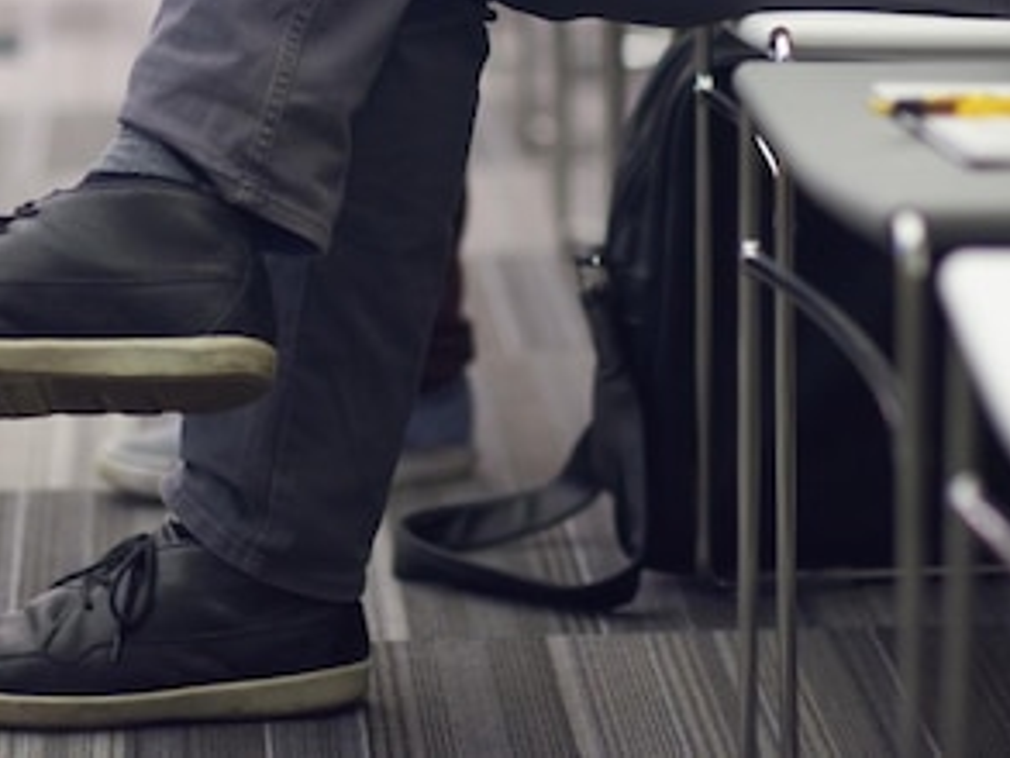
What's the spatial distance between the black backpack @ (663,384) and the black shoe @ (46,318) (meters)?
About 0.54 m apart.

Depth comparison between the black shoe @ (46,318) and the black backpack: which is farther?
The black backpack is further away.

